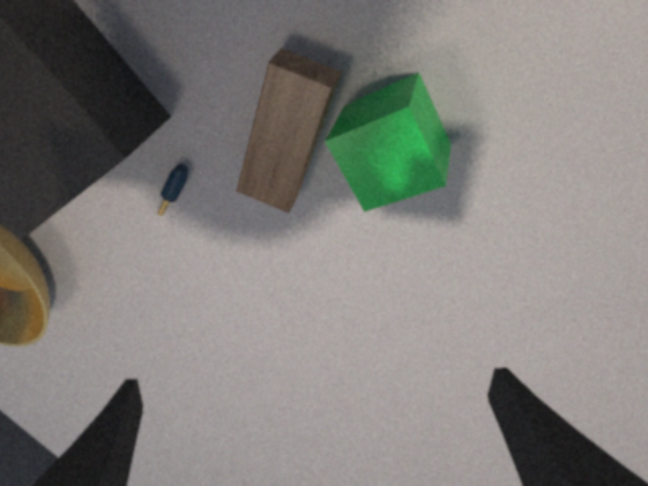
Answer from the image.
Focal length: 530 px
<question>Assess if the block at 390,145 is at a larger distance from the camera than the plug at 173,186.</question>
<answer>No</answer>
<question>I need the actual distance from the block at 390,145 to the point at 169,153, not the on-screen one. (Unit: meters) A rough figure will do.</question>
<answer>0.14</answer>
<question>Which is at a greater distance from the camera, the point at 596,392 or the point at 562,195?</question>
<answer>point at 596,392</answer>
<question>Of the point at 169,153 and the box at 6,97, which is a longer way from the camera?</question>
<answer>point at 169,153</answer>
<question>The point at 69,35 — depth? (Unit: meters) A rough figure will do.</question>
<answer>0.25</answer>
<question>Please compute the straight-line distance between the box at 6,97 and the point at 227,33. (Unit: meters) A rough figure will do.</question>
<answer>0.11</answer>
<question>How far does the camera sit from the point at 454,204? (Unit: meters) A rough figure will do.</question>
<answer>0.28</answer>
